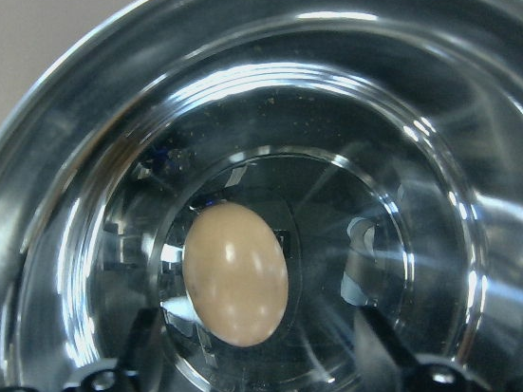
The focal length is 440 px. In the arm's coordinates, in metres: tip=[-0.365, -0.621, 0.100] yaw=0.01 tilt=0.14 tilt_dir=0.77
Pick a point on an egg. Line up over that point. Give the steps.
Egg: pixel (234, 267)
Going straight down, the gripper lands at: (248, 312)
Error right in the picture ≈ -0.005 m
Error up in the picture ≈ 0.018 m
Picture right, in the arm's axes = (cos(yaw), sin(yaw)) = (cos(0.01), sin(0.01)) = (1.000, 0.010)
Picture up, in the arm's axes = (-sin(yaw), cos(yaw)) = (-0.010, 1.000)
Move = error right * picture right + error up * picture up = -0.005 * (1.000, 0.010) + 0.018 * (-0.010, 1.000) = (-0.005, 0.018) m
Goal = tip + move = (-0.365, -0.621) + (-0.005, 0.018) = (-0.370, -0.603) m
Distance to move = sqrt((-0.005)^2 + 0.018^2) = 0.019 m
Lined up to begin with (within 0.02 m)? 0.019 < 0.02, so yes
